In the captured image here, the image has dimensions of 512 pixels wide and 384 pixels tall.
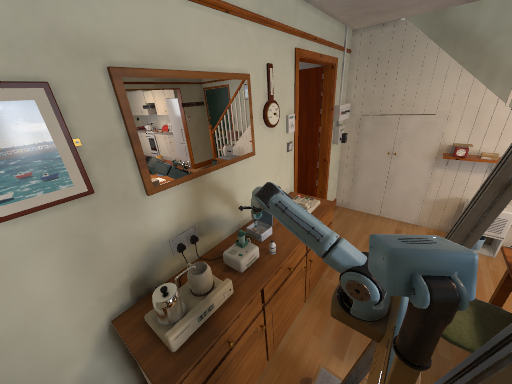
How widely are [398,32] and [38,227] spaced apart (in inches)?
131.07

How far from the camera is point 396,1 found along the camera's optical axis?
1.771 meters

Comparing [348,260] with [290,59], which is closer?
[348,260]

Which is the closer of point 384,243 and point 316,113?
point 384,243

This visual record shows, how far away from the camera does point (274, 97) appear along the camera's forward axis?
5.196 feet

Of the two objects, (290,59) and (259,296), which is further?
(290,59)

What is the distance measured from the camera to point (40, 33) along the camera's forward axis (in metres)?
0.623

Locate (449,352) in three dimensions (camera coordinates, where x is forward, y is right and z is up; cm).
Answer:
(147.1, 136.0, -112.8)

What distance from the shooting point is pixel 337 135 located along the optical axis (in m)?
2.689

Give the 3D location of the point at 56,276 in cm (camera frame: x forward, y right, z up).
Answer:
(77.3, -73.7, -31.2)

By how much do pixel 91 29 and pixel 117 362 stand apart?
1.434 metres

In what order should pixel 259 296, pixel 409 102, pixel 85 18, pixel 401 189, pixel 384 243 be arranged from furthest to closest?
pixel 401 189
pixel 409 102
pixel 259 296
pixel 85 18
pixel 384 243

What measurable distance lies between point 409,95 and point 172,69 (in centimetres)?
264.8

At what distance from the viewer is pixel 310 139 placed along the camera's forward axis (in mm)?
2746

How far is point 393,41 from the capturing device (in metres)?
2.322

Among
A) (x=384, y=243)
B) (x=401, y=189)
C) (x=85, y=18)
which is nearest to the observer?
(x=384, y=243)

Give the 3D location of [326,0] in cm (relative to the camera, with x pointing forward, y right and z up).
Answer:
(165.1, 55.6, 151.1)

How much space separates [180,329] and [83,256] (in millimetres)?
478

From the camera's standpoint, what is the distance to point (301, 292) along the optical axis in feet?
5.185

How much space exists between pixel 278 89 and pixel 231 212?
1.000m

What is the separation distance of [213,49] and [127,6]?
1.347 feet

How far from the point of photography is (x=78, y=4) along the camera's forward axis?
0.673m

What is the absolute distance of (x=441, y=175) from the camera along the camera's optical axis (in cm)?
248.6
